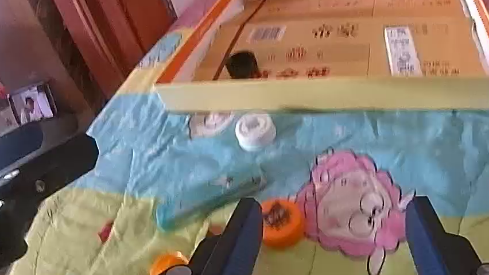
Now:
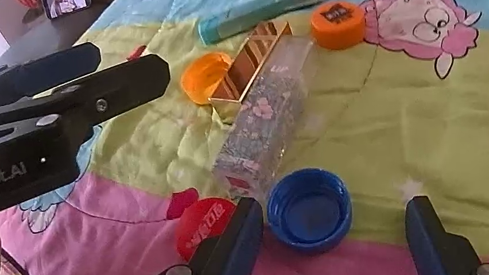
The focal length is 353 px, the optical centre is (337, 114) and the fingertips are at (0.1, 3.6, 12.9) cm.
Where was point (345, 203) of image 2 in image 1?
out of view
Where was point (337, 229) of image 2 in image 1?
out of view
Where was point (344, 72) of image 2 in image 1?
[288, 273]
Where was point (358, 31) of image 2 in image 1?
[297, 232]
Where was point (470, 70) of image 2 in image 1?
[400, 268]
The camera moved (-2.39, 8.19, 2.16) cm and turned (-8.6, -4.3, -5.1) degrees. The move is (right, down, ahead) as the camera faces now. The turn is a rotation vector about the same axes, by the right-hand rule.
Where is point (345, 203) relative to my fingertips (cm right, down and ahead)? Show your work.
Same point in image 1: out of view, so can't triangulate
Estimated depth ≈ 12.0 cm
Right of the camera = (x − centre x) × depth / focal length = (345 − 337) × 12.0 / 353 = 0.3 cm
Down from the camera = (y − centre y) × depth / focal length = (203 − 114) × 12.0 / 353 = 3.0 cm
Offset = (right, down, depth) − fingertips = (0.3, 3.0, 12.0) − (0.1, 3.6, 12.9) = (0.2, -0.6, -0.9) cm
Is that point where the fingertips would close? yes
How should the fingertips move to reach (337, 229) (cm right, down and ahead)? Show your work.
Same point in image 1: out of view, so can't triangulate
Estimated depth ≈ 11.8 cm
Right of the camera ≈ 0.0 cm
Down from the camera ≈ 4.0 cm
Offset = (right, down, depth) − fingertips = (0.0, 4.0, 11.8) − (0.1, 3.6, 12.9) = (-0.1, 0.4, -1.1) cm
Is that point where the fingertips would close? yes
